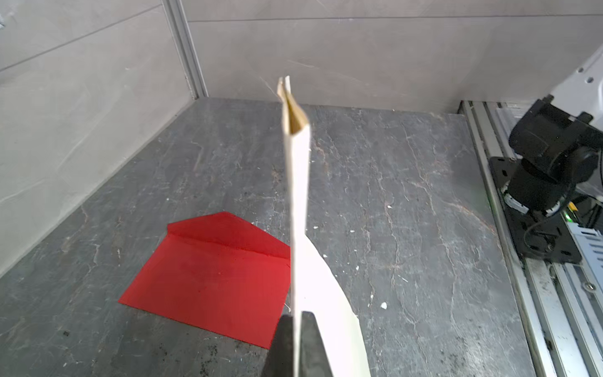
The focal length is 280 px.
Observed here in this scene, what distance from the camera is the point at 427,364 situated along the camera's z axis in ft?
1.011

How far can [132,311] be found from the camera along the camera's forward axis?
36.9 centimetres

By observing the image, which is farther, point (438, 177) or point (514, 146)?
point (438, 177)

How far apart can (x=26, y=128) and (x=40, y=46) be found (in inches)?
5.12

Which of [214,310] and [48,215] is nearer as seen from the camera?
[214,310]

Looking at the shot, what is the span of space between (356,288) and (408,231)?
0.123 metres

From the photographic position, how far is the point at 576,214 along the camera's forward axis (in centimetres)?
42.2

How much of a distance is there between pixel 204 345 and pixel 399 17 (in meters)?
0.670

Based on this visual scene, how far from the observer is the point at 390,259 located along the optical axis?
39.7cm

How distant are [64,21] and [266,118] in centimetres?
41.6

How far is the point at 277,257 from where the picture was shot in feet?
1.346

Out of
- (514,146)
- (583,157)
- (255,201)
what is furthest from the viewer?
(255,201)

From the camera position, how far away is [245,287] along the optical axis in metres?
0.381

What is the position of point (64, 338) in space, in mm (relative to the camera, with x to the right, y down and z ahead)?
(-296, 174, 353)

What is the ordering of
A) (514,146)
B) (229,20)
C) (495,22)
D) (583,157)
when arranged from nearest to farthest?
(583,157)
(514,146)
(495,22)
(229,20)

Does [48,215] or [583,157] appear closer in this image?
[583,157]

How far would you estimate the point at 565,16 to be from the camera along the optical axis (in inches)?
20.78

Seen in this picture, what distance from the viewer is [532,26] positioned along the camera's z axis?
1.802ft

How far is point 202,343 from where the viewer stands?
33.8 cm

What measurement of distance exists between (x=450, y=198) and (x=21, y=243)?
0.716 meters

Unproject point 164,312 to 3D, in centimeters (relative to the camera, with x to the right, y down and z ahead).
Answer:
(-17.8, 14.9, 36.6)

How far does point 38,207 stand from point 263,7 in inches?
23.63

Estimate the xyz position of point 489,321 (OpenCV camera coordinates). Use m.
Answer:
(0.216, 0.143, 0.334)
